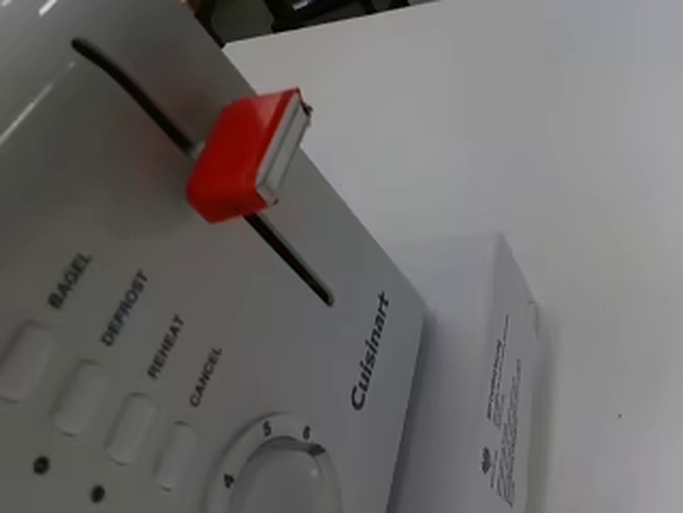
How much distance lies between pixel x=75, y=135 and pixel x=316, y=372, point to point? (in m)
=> The distance is about 0.096 meters.
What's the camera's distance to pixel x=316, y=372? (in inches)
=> It's roughly 7.5 inches from the lens.
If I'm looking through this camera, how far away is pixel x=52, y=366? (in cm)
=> The depth is 12.3 centimeters.
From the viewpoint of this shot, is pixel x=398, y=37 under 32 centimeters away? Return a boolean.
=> False
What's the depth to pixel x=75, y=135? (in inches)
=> Roughly 5.2 inches.
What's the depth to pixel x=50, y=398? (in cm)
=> Looks like 12.3 centimeters.
